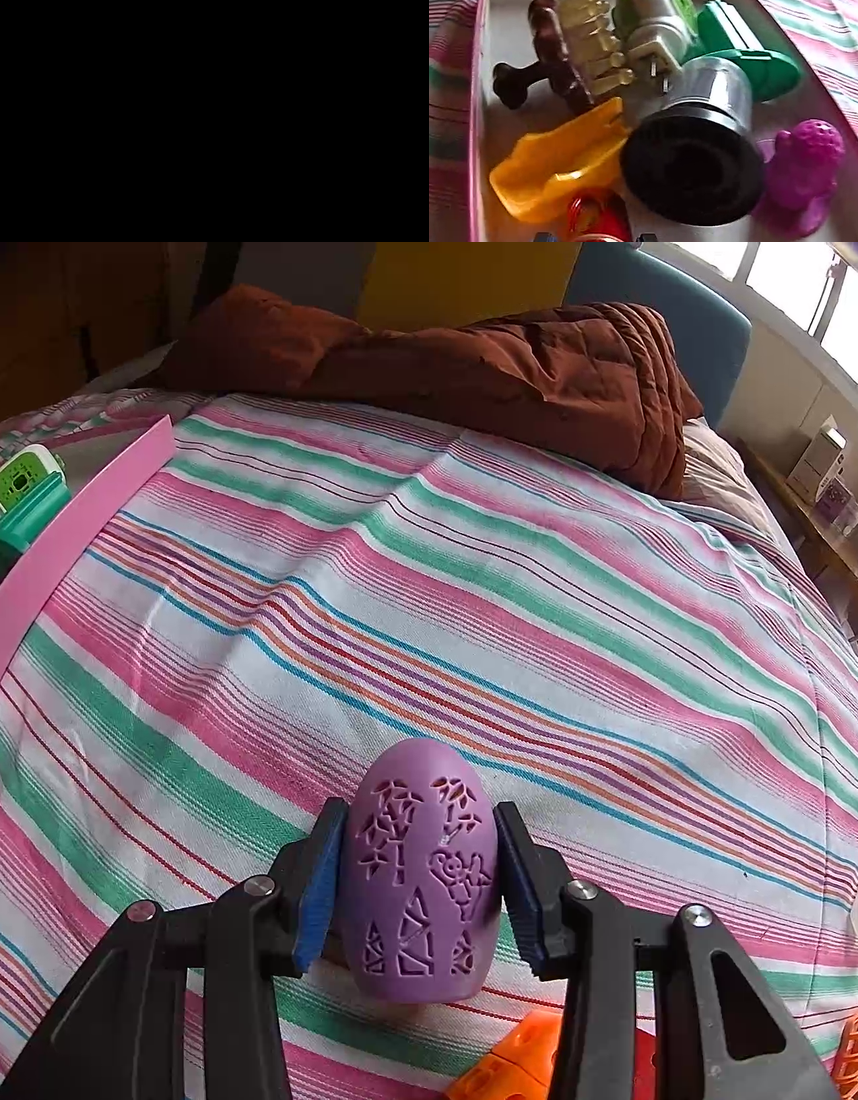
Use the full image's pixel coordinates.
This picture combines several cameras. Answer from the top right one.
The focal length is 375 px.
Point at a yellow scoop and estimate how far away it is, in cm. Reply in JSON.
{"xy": [560, 165], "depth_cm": 14.9}
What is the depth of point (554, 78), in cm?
15.4
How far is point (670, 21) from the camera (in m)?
0.181
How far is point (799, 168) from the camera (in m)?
0.151
